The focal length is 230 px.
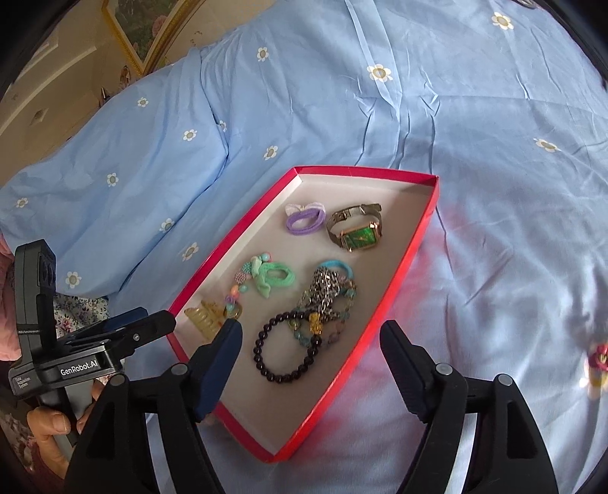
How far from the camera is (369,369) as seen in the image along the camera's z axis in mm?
145

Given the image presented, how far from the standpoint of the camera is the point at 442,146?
0.865 feet

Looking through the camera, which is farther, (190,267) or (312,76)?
(312,76)

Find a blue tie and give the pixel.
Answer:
(336, 266)

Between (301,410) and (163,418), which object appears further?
(301,410)

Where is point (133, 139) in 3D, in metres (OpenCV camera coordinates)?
(-0.584, -0.405, 0.536)

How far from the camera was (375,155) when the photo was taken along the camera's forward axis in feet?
1.179

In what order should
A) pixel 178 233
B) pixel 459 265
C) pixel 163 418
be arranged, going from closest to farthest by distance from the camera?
1. pixel 163 418
2. pixel 459 265
3. pixel 178 233

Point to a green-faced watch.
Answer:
[359,230]

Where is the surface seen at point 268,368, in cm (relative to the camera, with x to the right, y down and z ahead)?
(-3.3, 8.8, 17.6)

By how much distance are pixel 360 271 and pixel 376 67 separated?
409 millimetres

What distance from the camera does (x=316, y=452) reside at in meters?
0.115

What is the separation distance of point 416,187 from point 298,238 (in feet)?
0.478

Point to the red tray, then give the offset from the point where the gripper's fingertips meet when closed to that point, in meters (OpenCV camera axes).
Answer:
(361, 209), offset (0.055, -0.092, 0.113)

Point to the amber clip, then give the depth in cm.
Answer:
(205,314), 21.0 cm

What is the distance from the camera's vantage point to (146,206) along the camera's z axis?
1.756ft

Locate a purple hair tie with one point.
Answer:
(304, 219)

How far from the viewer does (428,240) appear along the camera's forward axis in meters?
0.197

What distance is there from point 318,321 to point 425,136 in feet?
1.085

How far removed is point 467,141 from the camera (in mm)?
247

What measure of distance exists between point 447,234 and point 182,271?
403 millimetres

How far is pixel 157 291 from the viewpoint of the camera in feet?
1.234
